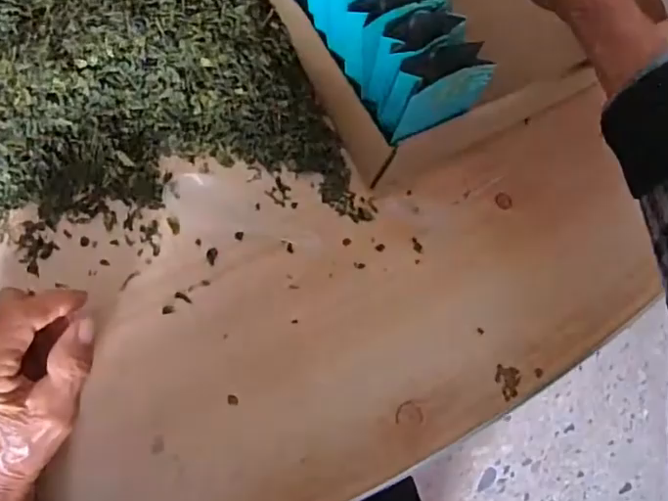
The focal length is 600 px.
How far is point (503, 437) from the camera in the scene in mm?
1127

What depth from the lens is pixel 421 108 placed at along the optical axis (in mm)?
315

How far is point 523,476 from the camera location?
3.766ft

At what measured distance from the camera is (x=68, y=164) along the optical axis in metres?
0.381

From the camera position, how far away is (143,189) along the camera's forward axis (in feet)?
1.296

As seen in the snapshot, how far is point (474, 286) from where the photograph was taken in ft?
1.369

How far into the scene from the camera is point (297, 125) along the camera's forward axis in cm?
40.1

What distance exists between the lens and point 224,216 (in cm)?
40.1

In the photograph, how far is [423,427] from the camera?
1.297 ft
